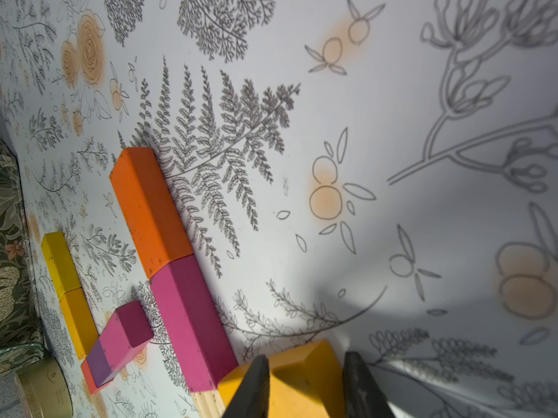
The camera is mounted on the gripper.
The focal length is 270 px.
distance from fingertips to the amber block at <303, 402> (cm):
1
